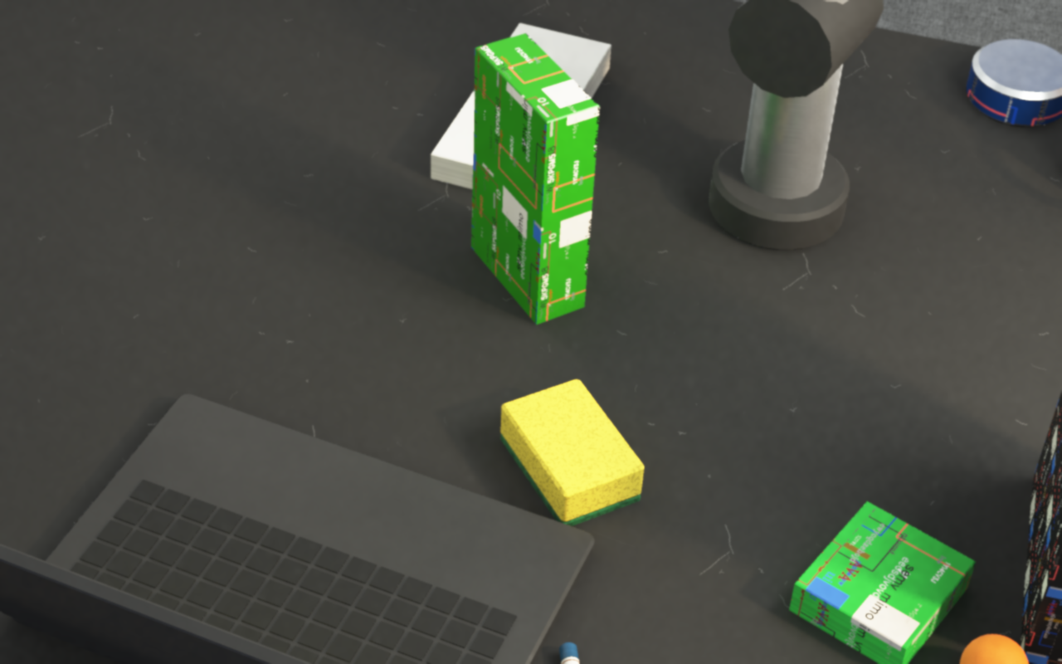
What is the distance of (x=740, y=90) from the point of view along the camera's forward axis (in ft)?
5.097

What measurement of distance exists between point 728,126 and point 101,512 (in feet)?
2.040

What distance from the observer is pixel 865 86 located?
1565 millimetres

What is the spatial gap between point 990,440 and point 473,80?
1.780 ft

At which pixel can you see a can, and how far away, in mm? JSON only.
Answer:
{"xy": [1017, 83], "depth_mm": 1515}

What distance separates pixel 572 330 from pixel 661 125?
0.856 ft

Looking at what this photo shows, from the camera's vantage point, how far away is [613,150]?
148.7 centimetres

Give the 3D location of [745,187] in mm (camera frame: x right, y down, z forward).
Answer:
(162, -110, 1402)

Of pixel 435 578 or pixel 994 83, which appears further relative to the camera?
pixel 994 83

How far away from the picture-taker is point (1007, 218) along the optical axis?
1442 millimetres

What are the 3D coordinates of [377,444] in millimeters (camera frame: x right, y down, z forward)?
(-103, 75, 1241)

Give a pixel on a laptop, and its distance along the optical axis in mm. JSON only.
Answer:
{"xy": [292, 558], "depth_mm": 1151}

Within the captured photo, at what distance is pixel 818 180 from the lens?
1398mm

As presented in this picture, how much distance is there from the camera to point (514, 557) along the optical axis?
1158 millimetres

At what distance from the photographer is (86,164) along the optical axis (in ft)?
4.753

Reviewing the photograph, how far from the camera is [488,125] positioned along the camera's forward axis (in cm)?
129.2

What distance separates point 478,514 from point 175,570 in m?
0.193

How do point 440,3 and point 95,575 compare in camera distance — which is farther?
point 440,3

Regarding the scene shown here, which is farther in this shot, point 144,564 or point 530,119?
point 530,119
